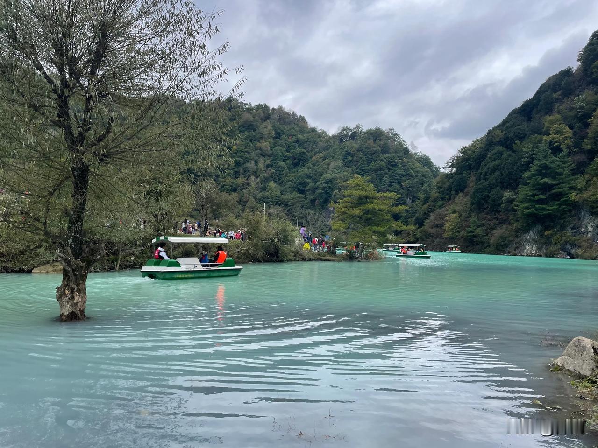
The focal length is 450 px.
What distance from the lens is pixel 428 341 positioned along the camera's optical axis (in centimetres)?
823

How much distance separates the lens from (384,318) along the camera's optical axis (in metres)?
10.8

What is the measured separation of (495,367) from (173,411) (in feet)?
15.0

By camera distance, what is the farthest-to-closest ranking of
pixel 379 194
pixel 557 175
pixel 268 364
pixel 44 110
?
pixel 557 175 → pixel 379 194 → pixel 44 110 → pixel 268 364

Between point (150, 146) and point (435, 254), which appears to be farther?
point (435, 254)

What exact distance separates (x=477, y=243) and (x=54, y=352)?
75501 millimetres

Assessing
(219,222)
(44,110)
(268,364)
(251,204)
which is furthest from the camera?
(251,204)

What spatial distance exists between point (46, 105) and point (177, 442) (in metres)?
7.04

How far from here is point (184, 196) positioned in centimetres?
1101

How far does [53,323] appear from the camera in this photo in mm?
9367

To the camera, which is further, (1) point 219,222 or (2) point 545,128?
(2) point 545,128

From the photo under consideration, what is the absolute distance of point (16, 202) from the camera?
1039 centimetres

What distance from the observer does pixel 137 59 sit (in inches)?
360

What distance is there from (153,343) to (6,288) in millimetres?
11323

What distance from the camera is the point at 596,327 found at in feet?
32.7

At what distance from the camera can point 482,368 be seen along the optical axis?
639 cm

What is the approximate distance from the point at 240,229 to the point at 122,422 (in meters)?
31.0

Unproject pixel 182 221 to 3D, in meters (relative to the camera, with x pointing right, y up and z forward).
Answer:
(-9.18, 0.17, 35.06)

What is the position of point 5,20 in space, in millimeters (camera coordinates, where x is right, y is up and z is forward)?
(-5110, 3541, 7746)

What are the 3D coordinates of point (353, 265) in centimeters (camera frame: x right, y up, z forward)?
(429, -330, 3509)

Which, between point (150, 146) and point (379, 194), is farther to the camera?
point (379, 194)

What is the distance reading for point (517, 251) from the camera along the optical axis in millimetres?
66438

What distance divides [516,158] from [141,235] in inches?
2623
